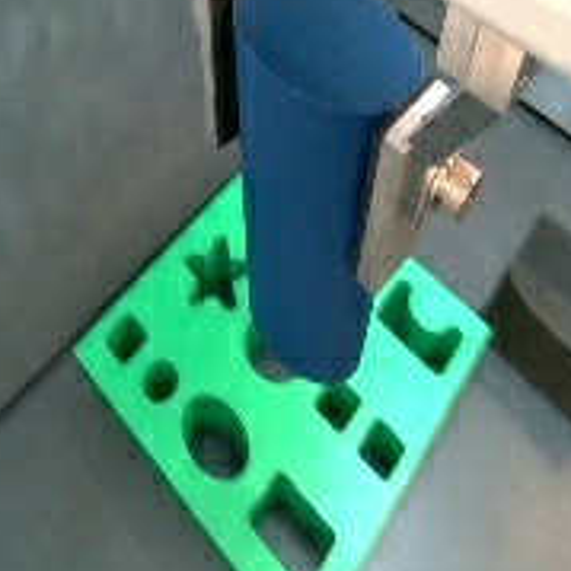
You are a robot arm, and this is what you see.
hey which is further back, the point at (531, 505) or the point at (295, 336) point at (531, 505)
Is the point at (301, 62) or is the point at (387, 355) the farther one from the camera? point at (387, 355)
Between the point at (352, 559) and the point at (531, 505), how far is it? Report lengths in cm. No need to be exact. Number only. 16
